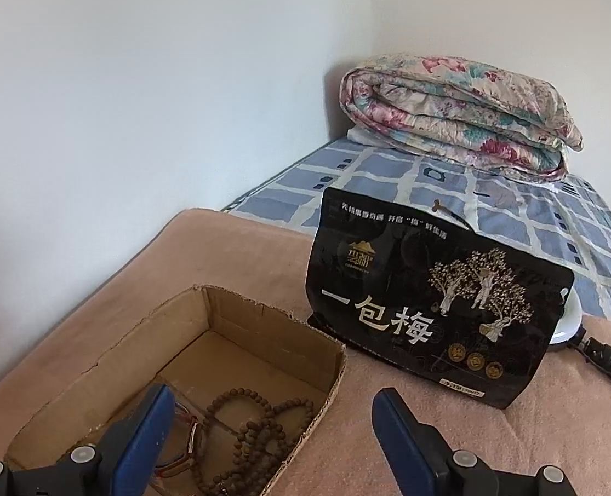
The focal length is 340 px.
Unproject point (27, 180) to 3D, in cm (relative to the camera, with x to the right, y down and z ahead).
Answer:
(-31.4, -9.4, 28.8)

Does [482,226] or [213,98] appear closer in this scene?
[213,98]

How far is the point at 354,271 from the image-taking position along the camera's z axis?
0.31 m

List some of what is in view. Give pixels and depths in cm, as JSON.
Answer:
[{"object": "folded floral quilt", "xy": [459, 115], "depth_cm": 85.2}, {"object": "blue checked sheet", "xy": [541, 225], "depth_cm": 63.5}]

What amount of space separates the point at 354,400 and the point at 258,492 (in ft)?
0.40

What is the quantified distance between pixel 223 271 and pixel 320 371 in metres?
0.21

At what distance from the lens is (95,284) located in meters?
0.41

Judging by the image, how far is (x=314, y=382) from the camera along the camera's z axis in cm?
28.6

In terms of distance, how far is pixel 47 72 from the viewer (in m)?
0.27

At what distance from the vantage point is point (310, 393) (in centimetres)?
27.9

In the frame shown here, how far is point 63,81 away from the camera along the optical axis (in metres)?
0.29

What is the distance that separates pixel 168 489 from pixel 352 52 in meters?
1.30

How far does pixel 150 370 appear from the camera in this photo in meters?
0.28

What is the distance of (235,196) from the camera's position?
68.4 centimetres

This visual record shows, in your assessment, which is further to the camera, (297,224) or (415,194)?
(415,194)

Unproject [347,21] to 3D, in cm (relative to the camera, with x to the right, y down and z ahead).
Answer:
(16.5, -79.8, 98.2)

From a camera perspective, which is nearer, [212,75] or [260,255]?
[260,255]

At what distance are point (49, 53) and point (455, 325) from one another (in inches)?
20.41
